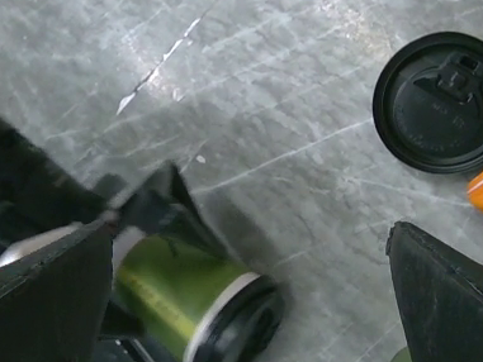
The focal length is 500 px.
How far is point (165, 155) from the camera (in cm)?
42.5
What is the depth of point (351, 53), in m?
0.375
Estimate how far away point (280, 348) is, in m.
0.399
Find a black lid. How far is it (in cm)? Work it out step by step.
Location: (445, 94)
Edge pixels: (446, 32), (446, 172)
Apparent size = 172 − 32 = 140 px
Real size ≈ 9.3 cm
Distance from the camera = focal length × real size ÷ apparent size = 500 × 9.3 ÷ 140 = 33.2 cm
